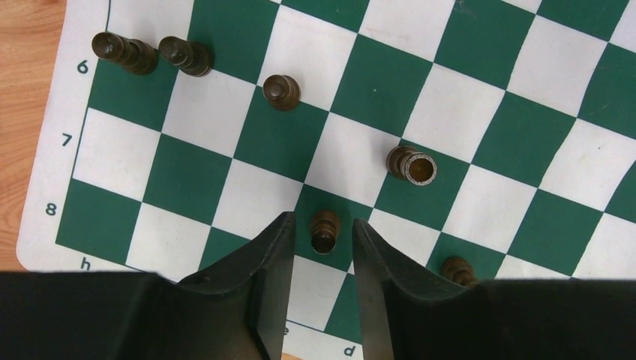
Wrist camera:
measured depth of the board @ <480, 112> = 6.1 in
measured depth of the dark pawn @ <324, 232> = 5.6 in
measured depth of the spot at <291, 208> = 6.4 in
measured depth of the spot at <409, 187> = 6.3 in
